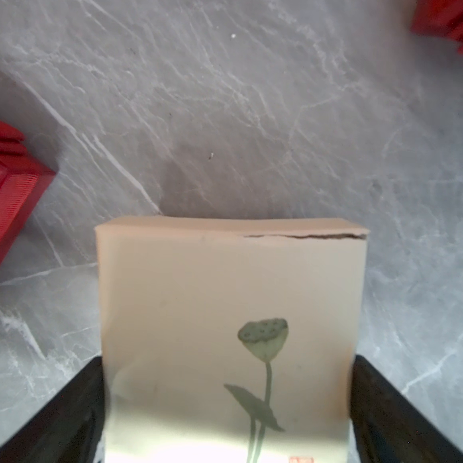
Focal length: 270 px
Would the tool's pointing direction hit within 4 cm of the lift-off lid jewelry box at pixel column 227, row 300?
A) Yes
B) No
A
